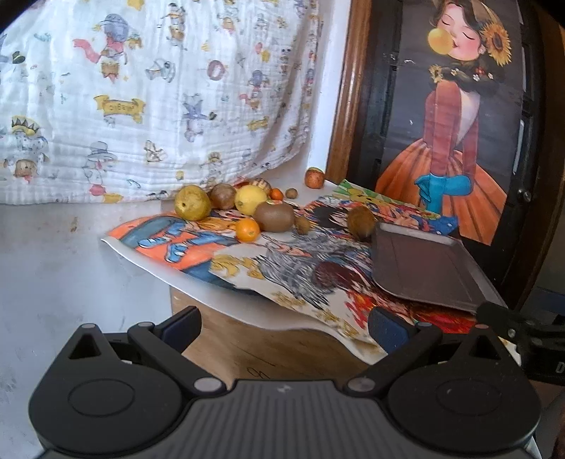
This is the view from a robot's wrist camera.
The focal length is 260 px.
Q1. Between the yellow-green pear near (191, 202) and the surface at (334, 47), what's closest to the camera?
A1. Of the yellow-green pear near (191, 202) and the surface at (334, 47), the one in front from the camera's view is the yellow-green pear near (191, 202).

Q2. How far off is the bench near (268, 348) from whoever took this picture? No need to be exact.
A2. The z-distance from the camera to the bench near (268, 348) is 385 mm.

Q3. Estimate depth: the small orange near (247, 230). No need to be exact.
A3. The camera sees the small orange near (247, 230) at a depth of 336 mm.

